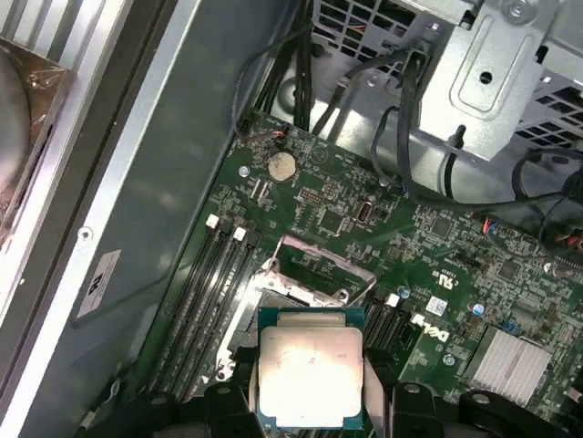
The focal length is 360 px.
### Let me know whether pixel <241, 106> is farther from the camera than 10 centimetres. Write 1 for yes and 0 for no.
1

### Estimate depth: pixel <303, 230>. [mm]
265 millimetres

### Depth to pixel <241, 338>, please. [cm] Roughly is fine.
27 centimetres

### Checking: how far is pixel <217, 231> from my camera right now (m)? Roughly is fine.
0.26 metres

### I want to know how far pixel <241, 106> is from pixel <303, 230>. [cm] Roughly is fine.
10 centimetres

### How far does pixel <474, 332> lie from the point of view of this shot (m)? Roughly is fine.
0.27 metres

